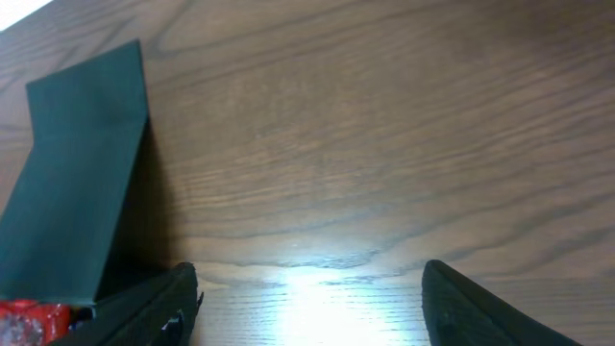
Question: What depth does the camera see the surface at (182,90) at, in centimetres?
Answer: 30.6 centimetres.

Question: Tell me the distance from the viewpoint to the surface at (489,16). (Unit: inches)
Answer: 8.1 inches.

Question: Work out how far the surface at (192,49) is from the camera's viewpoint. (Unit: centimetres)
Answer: 29.8 centimetres.

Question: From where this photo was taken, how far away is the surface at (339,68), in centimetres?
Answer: 24.6 centimetres.

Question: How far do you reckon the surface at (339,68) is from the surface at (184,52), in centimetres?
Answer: 16.0 centimetres.

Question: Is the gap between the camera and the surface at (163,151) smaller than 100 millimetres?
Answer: No.

